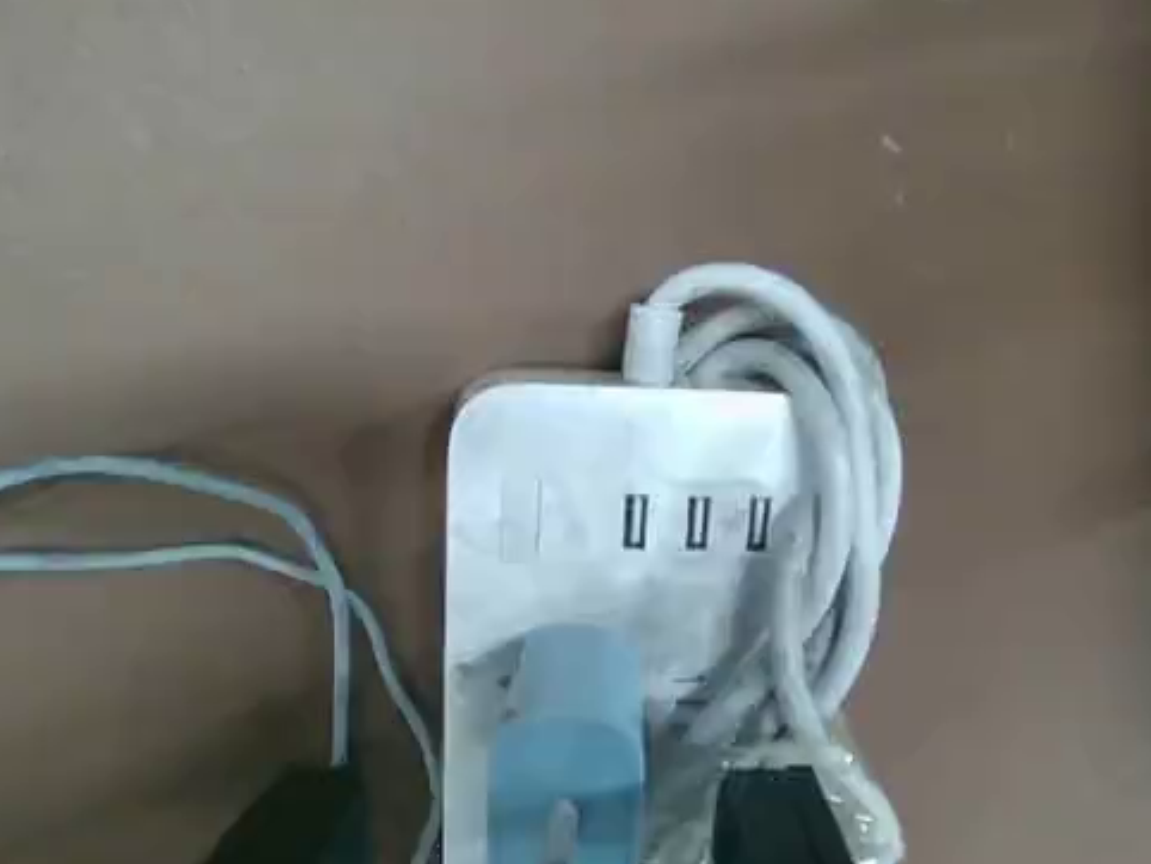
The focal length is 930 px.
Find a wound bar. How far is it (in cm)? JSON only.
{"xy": [805, 495], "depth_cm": 19.6}
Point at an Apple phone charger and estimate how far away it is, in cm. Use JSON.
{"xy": [564, 745], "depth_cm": 15.8}
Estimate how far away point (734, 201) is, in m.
0.23
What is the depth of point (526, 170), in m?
0.21
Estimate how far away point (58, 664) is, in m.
0.20
